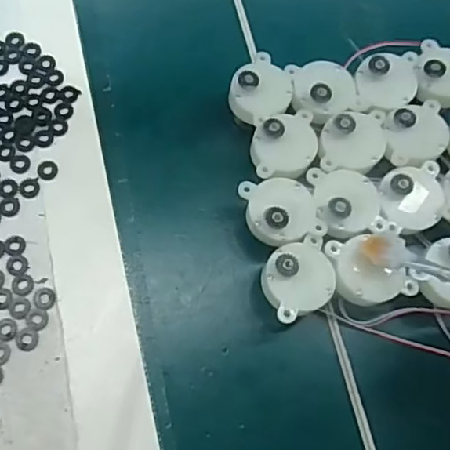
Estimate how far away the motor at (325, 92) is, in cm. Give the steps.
Edge pixels: (292, 96), (358, 96)
Physical size ≈ 3.6 cm
Size in pixels = 358 - 292 = 66 px
Focal length ≈ 570 px
Distance = focal length × physical size / size in pixels = 570 × 3.6 / 66 = 31.1 cm
